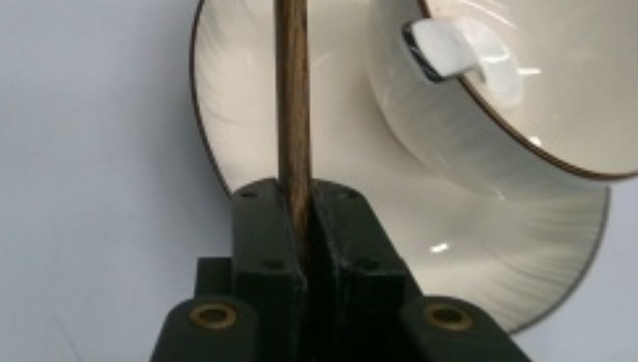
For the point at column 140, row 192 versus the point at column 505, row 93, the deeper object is the point at column 505, row 93.
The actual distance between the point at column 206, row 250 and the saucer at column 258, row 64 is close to 0.079 meters.
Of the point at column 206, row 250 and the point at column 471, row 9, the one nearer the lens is the point at column 206, row 250.
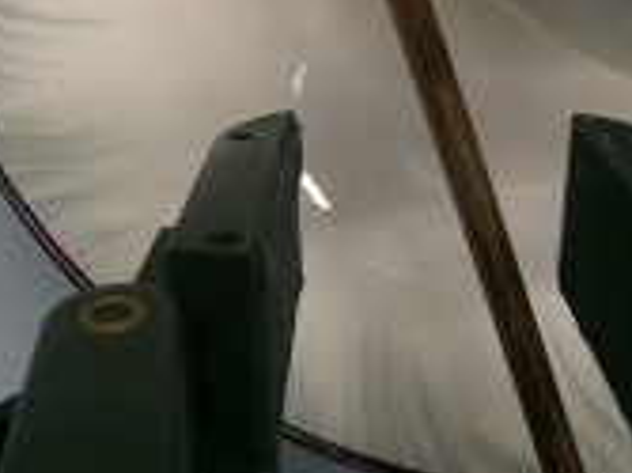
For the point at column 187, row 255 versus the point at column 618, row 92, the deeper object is the point at column 618, row 92.
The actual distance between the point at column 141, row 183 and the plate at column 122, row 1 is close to 0.031 meters.
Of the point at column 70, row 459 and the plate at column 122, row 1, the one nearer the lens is the point at column 70, row 459.
